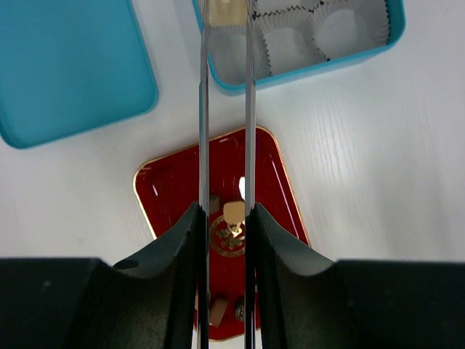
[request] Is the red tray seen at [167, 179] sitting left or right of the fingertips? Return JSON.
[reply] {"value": "left"}
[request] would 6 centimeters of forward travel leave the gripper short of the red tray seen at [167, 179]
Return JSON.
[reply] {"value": true}
